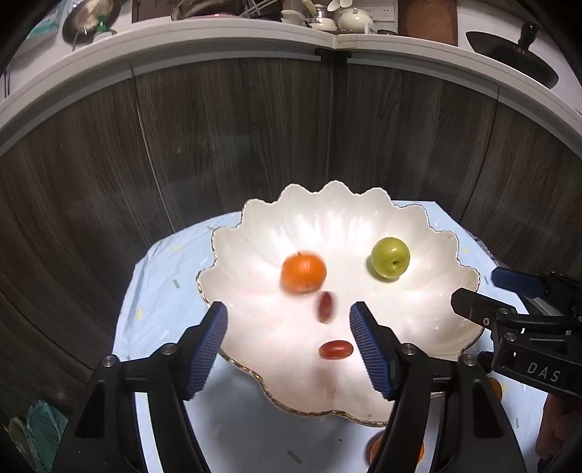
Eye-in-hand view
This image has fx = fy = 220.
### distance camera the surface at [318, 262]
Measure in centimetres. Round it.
approximately 22 cm

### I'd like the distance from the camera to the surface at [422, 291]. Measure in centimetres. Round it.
approximately 23 cm

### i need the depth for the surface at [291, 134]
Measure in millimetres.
approximately 454 mm

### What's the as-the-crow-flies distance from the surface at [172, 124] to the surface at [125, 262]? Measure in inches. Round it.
approximately 10 in

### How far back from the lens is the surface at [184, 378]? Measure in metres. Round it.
approximately 0.06 m

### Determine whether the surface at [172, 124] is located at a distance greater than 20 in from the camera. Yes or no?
no

